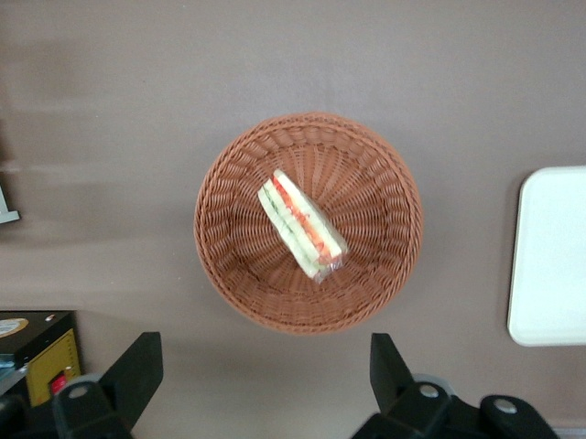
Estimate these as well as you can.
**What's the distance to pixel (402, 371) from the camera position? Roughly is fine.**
0.12 m

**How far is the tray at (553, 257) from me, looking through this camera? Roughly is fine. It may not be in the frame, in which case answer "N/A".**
0.51 m

